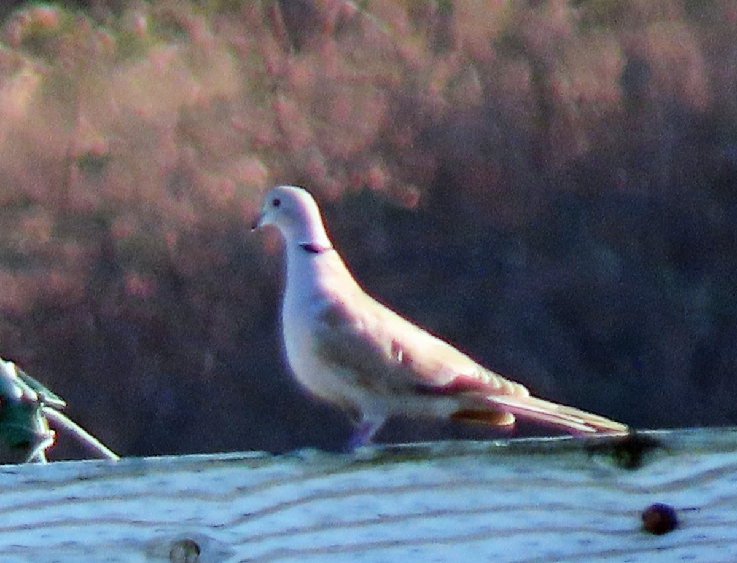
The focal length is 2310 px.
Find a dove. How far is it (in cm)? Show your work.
Position in the image: (383, 345)
Edges: (253, 227), (625, 430)
Size in the image = √((625 - 253)² + (430 - 227)²) = 424 px
Actual size ≈ 29.5 cm
Depth = focal length × actual size / size in the image = 2310 × 29.5 / 424 = 160.7 cm
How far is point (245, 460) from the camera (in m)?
1.256
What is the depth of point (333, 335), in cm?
161.3
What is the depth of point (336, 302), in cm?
164.5
